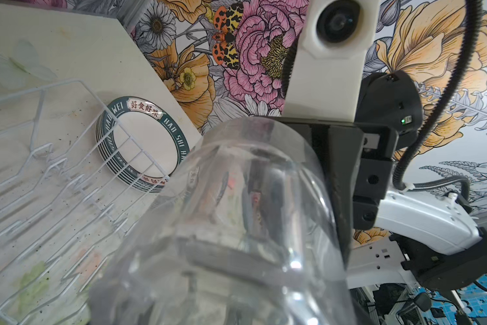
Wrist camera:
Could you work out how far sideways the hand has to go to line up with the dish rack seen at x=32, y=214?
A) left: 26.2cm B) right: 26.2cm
A)
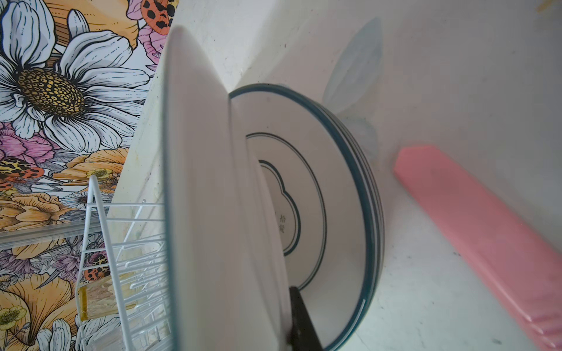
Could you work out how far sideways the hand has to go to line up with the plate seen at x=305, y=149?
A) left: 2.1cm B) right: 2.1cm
B)
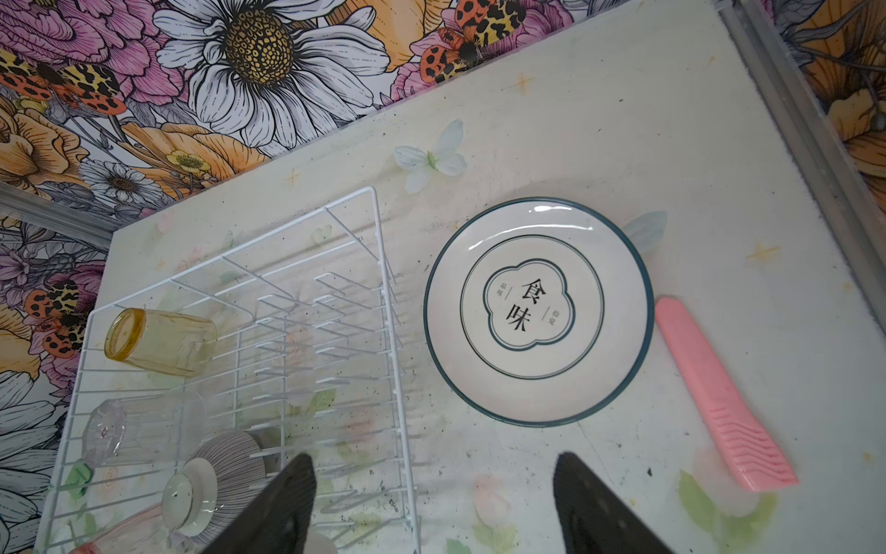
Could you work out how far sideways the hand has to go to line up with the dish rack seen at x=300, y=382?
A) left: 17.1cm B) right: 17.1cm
A)
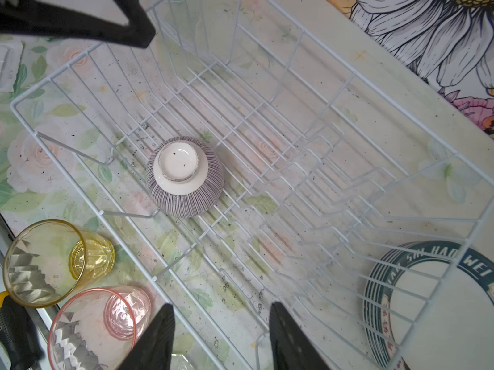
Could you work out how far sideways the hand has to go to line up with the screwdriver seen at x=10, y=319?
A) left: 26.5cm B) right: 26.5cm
A)
